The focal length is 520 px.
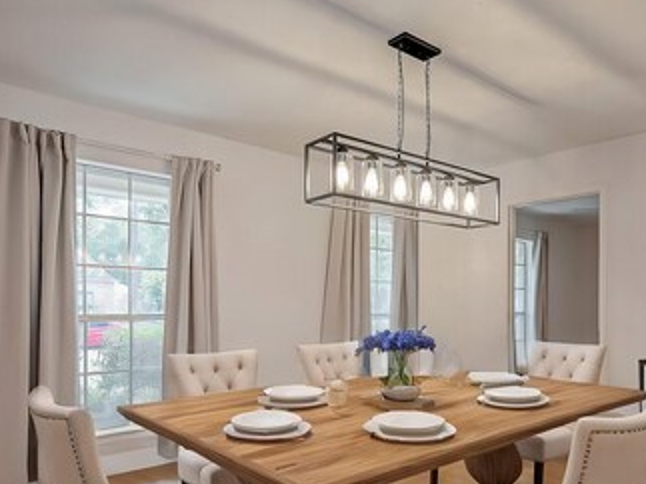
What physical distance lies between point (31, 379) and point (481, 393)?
2.80 m

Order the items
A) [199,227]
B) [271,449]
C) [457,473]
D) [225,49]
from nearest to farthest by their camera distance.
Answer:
[271,449], [225,49], [457,473], [199,227]

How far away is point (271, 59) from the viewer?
297 centimetres

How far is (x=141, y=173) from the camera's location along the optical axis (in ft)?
13.4

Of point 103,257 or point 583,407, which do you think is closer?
point 583,407

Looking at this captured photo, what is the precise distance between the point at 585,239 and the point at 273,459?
6990 millimetres

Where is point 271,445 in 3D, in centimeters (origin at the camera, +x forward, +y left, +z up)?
(160, 16, -64)

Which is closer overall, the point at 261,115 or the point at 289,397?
the point at 289,397

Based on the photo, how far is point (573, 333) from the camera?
7.12 m

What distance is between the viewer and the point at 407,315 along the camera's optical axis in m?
5.50

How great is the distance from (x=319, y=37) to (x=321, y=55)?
7.2 inches

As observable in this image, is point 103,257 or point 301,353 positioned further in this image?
point 103,257

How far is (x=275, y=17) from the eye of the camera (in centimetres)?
256

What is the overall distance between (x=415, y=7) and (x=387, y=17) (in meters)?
0.14

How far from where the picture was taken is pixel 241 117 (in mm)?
3910

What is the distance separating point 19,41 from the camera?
117 inches

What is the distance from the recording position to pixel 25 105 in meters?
3.60

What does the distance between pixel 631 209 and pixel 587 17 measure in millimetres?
2085

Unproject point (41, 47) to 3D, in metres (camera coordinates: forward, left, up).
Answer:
(3.03, 1.45, 0.99)

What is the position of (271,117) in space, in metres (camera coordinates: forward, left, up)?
(3.87, 0.34, 0.85)

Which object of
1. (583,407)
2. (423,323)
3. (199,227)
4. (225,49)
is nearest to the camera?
(583,407)

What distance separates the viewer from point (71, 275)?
3.59 metres

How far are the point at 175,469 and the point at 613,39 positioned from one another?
12.6 ft
